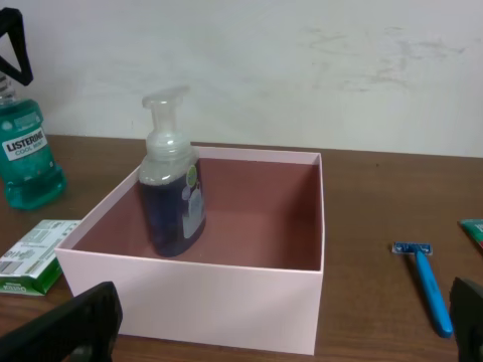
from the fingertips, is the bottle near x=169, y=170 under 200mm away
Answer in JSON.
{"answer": false}
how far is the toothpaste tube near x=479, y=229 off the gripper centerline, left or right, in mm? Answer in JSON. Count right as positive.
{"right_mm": 242}
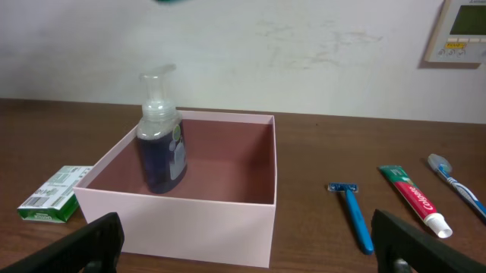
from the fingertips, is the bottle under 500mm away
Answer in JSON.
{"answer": true}
